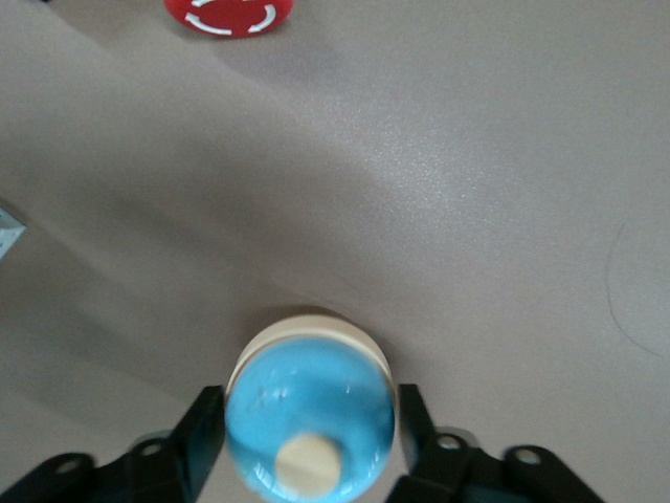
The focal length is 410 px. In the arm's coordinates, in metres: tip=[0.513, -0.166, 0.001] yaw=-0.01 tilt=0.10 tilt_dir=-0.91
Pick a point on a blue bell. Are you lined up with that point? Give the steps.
Blue bell: pixel (310, 409)
Spot straight below the gripper: (310, 400)
Offset right in the image ≈ 0.000 m
Offset up in the image ≈ 0.020 m, ignoring height (the point only appears below the landing spot because of the viewpoint)
Image right, in the arm's axes = (cos(yaw), sin(yaw)) = (cos(-0.01), sin(-0.01)) = (1.000, -0.010)
Image up, in the arm's axes = (-sin(yaw), cos(yaw)) = (0.010, 1.000)
Move = offset right * image right + offset up * image up = 0.000 * (1.000, -0.010) + 0.020 * (0.010, 1.000) = (0.000, 0.020) m
Target = tip + move = (0.513, -0.166) + (0.000, 0.020) = (0.513, -0.146) m
Distance to move = sqrt(0.000^2 + 0.020^2) = 0.02000 m
Lined up (within 0.02 m)? 0.02000 >= 0.02, so no
